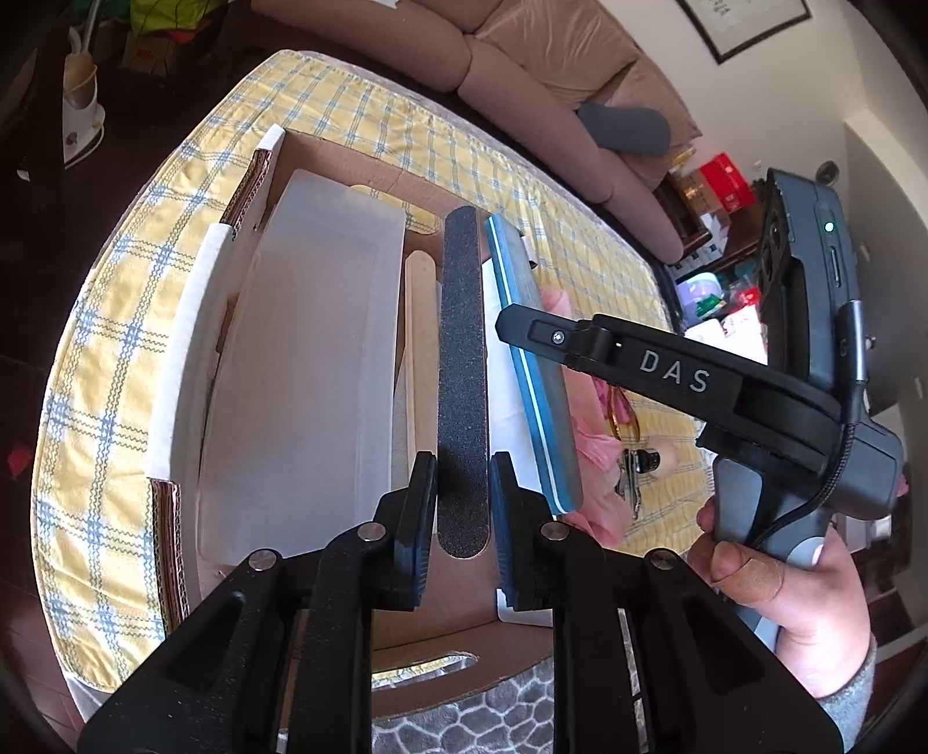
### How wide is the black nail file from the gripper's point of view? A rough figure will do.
2 centimeters

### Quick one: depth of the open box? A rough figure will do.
8 centimeters

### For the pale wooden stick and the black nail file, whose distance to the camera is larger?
The pale wooden stick

